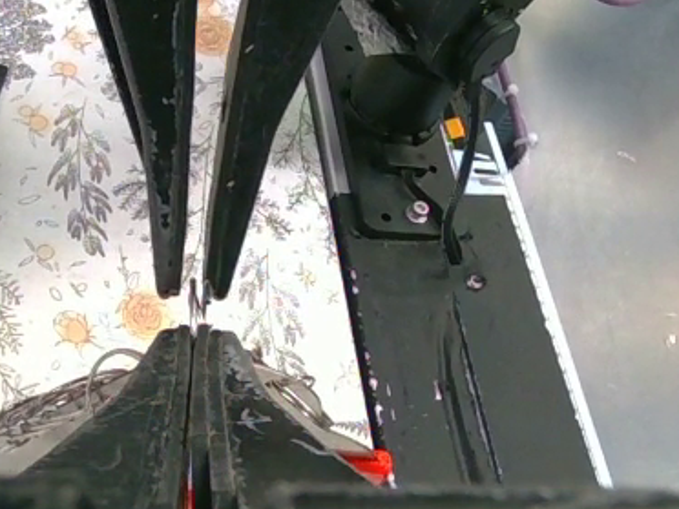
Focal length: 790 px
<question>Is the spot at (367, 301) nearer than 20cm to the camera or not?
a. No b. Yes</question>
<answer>a</answer>
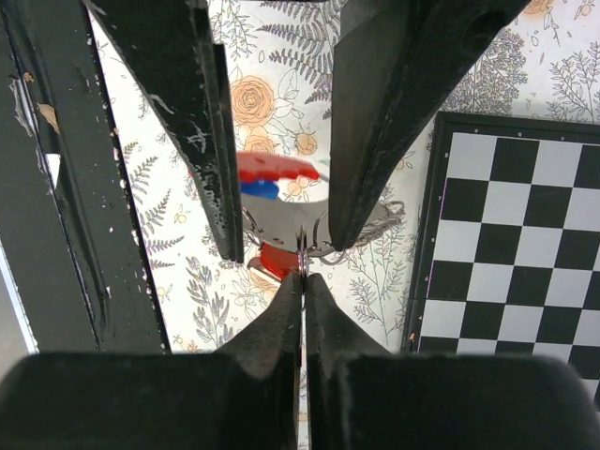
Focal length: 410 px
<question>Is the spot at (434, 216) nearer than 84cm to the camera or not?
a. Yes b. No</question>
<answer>a</answer>
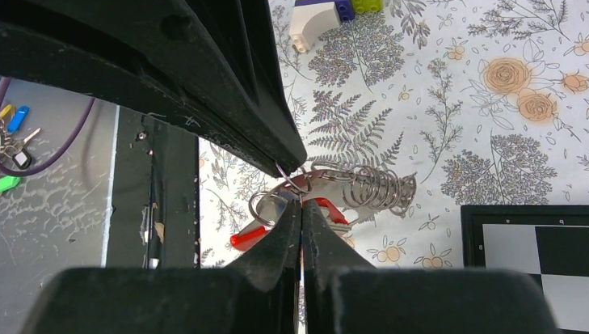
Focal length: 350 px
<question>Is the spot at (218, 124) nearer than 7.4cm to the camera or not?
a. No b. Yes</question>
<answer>a</answer>
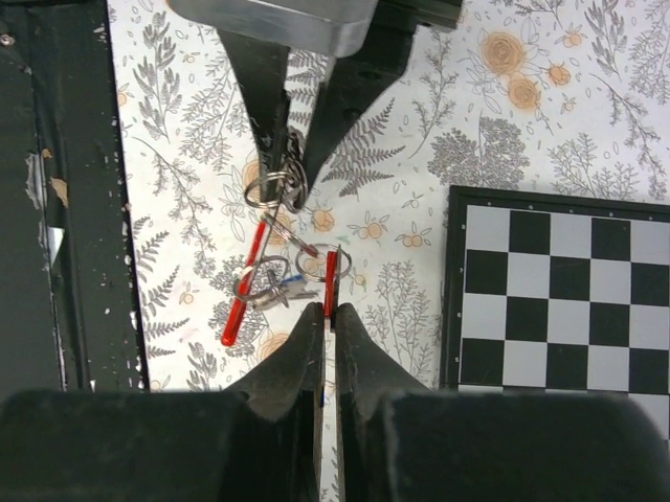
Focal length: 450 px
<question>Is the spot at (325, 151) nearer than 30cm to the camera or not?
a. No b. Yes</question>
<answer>b</answer>
